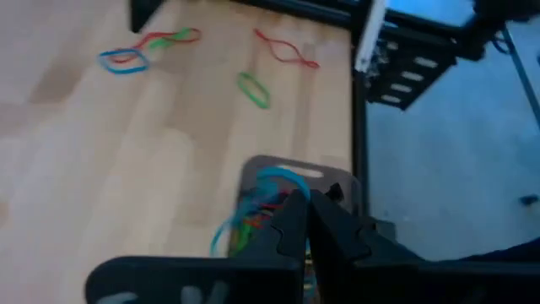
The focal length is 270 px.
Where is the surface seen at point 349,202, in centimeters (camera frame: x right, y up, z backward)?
(11.2, -6.8, -39.4)

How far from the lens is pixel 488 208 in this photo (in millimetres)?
1307

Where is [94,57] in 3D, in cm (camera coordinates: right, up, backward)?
(-28.2, 15.4, -43.0)

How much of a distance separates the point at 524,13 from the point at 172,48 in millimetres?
634

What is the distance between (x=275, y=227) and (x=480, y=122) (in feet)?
6.357

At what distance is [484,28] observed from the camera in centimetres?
53.9

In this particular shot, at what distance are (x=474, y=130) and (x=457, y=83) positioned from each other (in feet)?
1.142

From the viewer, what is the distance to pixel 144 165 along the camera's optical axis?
1.204ft

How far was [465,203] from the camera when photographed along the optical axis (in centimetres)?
129.6

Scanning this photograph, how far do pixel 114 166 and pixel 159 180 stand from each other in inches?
2.46

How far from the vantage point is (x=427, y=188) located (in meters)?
1.296

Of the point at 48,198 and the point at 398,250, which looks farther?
the point at 48,198

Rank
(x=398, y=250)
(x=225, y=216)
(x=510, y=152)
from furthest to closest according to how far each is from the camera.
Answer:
(x=510, y=152) → (x=225, y=216) → (x=398, y=250)

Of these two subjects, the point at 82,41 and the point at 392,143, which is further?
the point at 392,143

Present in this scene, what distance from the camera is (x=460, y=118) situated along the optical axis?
5.097 feet

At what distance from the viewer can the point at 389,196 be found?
1.244 metres

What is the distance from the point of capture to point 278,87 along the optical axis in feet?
1.530

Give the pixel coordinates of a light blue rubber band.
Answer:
(248, 203)
